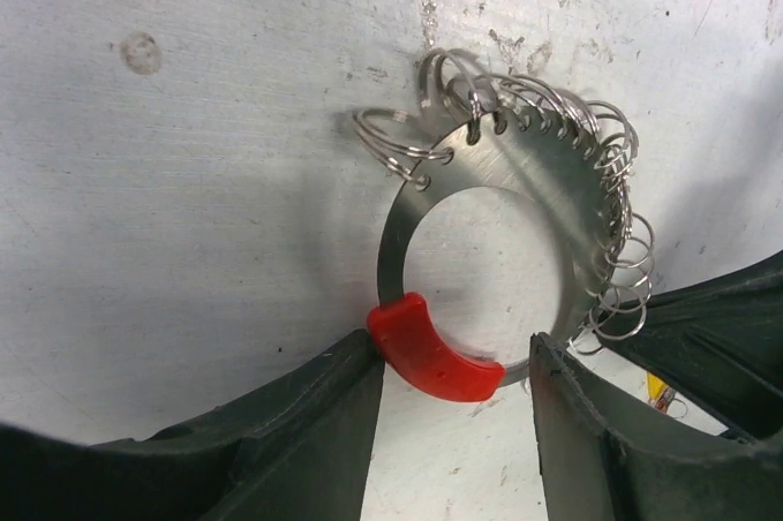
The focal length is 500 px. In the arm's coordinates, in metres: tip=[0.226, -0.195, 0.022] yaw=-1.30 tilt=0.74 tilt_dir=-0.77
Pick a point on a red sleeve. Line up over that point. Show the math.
Red sleeve: at (431, 361)
Going straight down, the gripper lands at: (433, 325)
Gap right in the picture ~ -0.001 m
Gap up in the picture ~ -0.014 m
Picture right, in the arm's axes = (cos(yaw), sin(yaw)) = (cos(-1.30), sin(-1.30)) = (0.267, -0.964)
Picture up, in the arm's axes = (-sin(yaw), cos(yaw)) = (0.964, 0.267)
Move = gap right * picture right + gap up * picture up = -0.001 * (0.267, -0.964) + (-0.014) * (0.964, 0.267) = (-0.014, -0.003) m
Goal = tip + move = (0.226, -0.195) + (-0.014, -0.003) = (0.212, -0.198) m
Length of the move = sqrt((-0.014)**2 + (-0.003)**2) = 0.014 m
Already lined up (within 0.02 m)? 0.014 < 0.02, so yes
